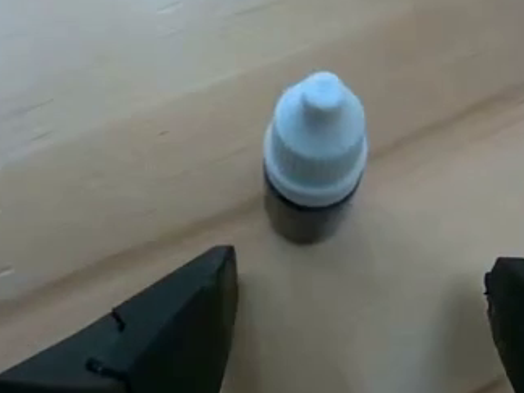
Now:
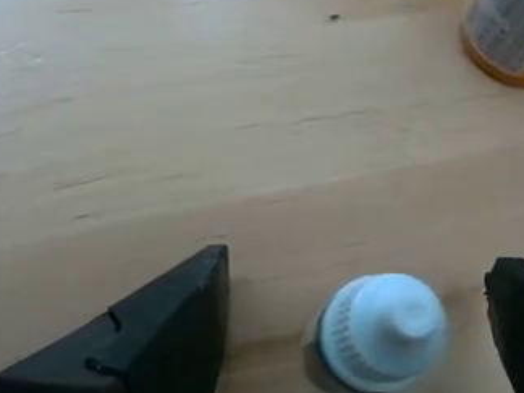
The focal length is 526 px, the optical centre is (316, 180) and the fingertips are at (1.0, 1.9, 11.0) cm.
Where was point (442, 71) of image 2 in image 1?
out of view
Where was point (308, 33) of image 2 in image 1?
out of view
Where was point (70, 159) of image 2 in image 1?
[16, 89]
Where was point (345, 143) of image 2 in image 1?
[270, 31]
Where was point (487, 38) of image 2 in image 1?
out of view
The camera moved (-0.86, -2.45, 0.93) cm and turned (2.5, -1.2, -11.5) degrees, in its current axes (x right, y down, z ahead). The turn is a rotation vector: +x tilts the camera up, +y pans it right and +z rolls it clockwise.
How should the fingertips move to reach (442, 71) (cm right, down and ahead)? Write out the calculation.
Same point in image 1: out of view, so can't triangulate
Depth ≈ 13.6 cm
Right of the camera = (x − centre x) × depth ÷ focal length = (442 − 316) × 13.6 ÷ 526 = 3.3 cm
Down from the camera = (y − centre y) × depth ÷ focal length = (71 − 180) × 13.6 ÷ 526 = -2.8 cm
Offset = (right, down, depth) − fingertips = (3.3, -2.8, 13.6) − (1.0, 1.9, 11.0) = (2.3, -4.7, 2.6) cm
Between the fingers? no
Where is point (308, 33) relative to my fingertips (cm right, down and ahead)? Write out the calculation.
Same point in image 1: out of view, so can't triangulate
Depth ≈ 13.6 cm
Right of the camera = (x − centre x) × depth ÷ focal length = (308 − 316) × 13.6 ÷ 526 = -0.2 cm
Down from the camera = (y − centre y) × depth ÷ focal length = (33 − 180) × 13.6 ÷ 526 = -3.8 cm
Offset = (right, down, depth) − fingertips = (-0.2, -3.8, 13.6) − (1.0, 1.9, 11.0) = (-1.2, -5.7, 2.6) cm
Between the fingers? no
